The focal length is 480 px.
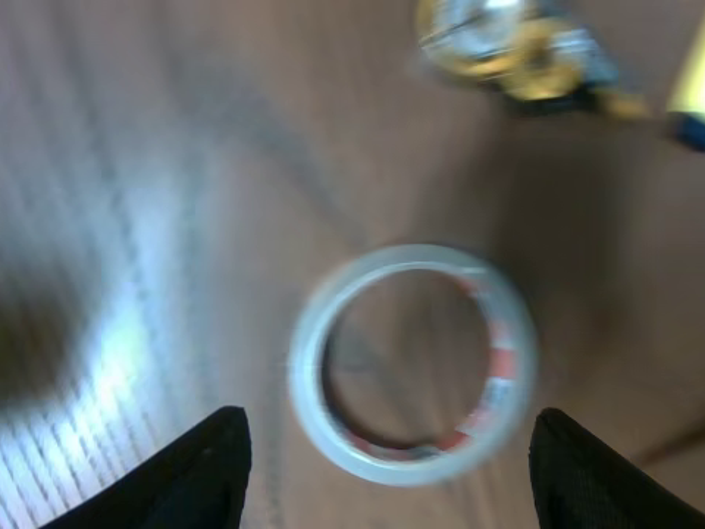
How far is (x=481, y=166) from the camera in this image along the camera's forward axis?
0.188 metres

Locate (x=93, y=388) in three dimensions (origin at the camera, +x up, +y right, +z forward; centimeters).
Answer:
(-4.6, -9.6, 18.3)

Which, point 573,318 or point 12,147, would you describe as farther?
point 573,318

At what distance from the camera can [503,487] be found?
202 mm

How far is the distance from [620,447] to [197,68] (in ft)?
0.774

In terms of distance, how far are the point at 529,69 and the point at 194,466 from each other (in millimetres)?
172

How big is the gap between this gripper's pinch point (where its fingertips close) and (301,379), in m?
0.098

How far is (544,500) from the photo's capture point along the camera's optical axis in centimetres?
8.6

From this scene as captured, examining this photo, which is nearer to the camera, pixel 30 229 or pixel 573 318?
pixel 30 229

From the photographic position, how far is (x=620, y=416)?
205 millimetres

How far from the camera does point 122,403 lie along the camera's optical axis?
0.184m

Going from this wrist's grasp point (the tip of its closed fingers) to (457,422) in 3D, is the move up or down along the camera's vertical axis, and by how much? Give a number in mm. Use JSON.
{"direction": "down", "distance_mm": 33}

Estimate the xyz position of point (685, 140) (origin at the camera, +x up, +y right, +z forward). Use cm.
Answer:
(5.4, 14.3, 19.4)

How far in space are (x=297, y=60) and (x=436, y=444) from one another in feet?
0.529

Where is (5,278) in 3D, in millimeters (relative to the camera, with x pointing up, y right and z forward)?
(-5, -123, 177)

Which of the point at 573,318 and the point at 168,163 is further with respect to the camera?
the point at 573,318

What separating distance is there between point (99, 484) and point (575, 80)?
9.40 inches

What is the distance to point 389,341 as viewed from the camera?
191mm

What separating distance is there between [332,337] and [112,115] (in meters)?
0.113

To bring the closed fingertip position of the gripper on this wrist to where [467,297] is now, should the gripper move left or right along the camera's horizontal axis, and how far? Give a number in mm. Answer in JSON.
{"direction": "right", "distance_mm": 41}

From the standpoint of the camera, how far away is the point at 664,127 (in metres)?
0.193

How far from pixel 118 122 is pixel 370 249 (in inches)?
3.99

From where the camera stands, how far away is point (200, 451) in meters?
0.076

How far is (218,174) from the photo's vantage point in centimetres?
17.9

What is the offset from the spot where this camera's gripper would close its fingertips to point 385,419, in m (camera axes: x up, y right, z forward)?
(-0.030, 0.008, 0.099)
